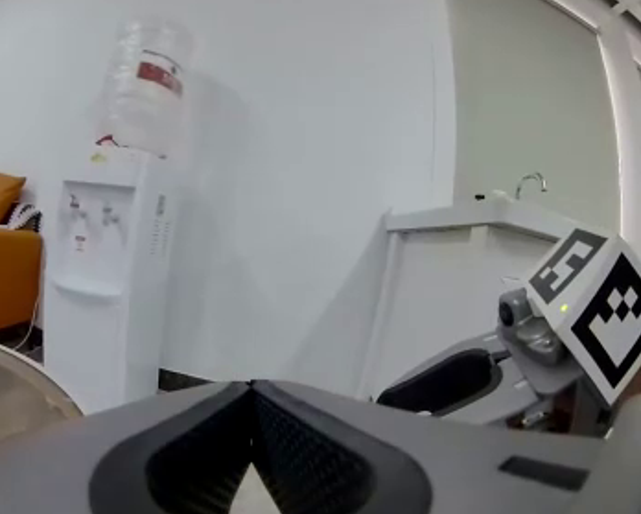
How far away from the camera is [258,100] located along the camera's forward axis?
91.4 cm

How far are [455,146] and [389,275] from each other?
58.7cm

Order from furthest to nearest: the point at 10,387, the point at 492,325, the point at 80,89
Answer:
the point at 80,89, the point at 492,325, the point at 10,387

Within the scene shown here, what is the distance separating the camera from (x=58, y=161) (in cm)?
79.2

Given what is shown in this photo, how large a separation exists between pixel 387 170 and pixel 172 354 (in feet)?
3.43

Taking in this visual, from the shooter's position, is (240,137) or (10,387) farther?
(240,137)

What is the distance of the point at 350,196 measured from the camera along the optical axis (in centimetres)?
97.9

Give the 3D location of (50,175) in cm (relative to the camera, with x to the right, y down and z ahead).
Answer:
(-112.3, -34.4, 78.9)

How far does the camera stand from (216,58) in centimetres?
87.9

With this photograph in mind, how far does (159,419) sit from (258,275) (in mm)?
894

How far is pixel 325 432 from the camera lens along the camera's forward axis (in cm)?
6.9

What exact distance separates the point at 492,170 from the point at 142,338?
4.983 feet

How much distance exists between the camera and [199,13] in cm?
85.6

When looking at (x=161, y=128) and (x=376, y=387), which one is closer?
(x=161, y=128)

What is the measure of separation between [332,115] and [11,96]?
5.283 feet

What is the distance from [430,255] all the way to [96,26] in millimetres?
1683

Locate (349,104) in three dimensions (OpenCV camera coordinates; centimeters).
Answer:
(12.6, -56.1, 96.5)

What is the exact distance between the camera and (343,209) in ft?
3.20

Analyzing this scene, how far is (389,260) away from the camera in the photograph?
935 millimetres

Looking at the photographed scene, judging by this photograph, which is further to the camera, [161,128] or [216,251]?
[216,251]

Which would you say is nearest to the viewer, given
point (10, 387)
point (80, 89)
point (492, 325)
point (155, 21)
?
point (10, 387)

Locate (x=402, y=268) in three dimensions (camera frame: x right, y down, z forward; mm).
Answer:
(252, 35, 873)

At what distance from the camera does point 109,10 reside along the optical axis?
0.78 m
